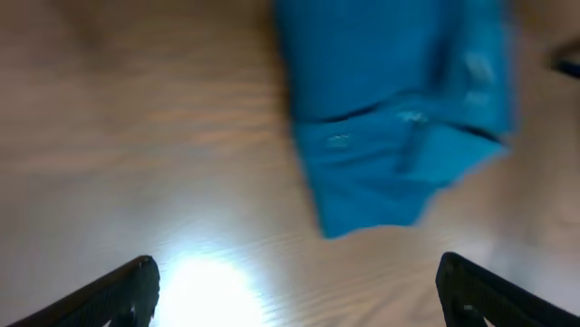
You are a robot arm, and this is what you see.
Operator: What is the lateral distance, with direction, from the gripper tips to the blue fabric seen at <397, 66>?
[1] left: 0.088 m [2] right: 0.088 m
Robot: 2
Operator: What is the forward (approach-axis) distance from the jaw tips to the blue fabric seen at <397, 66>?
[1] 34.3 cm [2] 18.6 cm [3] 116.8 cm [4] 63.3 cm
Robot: 2
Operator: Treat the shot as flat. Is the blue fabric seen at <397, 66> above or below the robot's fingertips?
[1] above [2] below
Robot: 1
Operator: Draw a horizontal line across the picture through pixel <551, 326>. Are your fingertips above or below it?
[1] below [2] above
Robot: 2
